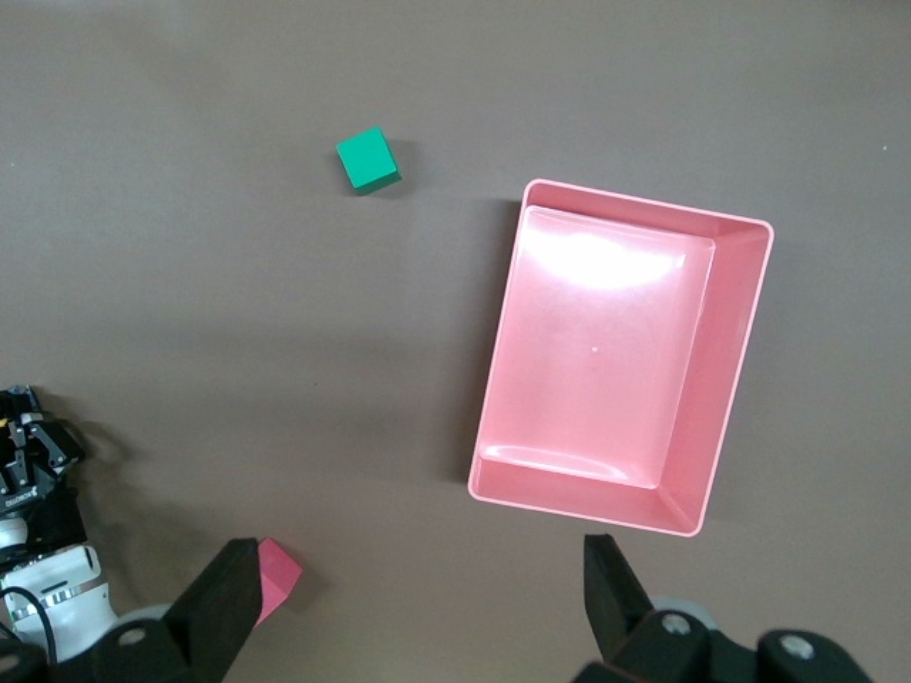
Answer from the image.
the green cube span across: 0.050 m
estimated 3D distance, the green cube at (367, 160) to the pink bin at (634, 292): 0.325 m
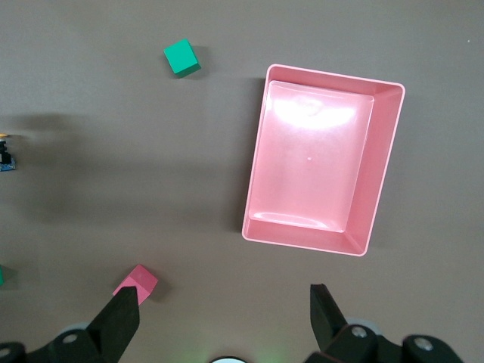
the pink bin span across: 0.255 m
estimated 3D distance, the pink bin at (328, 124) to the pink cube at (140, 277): 0.526 m
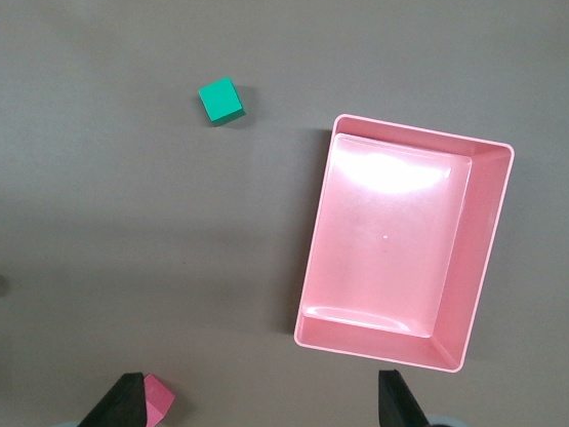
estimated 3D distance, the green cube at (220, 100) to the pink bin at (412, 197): 0.326 m
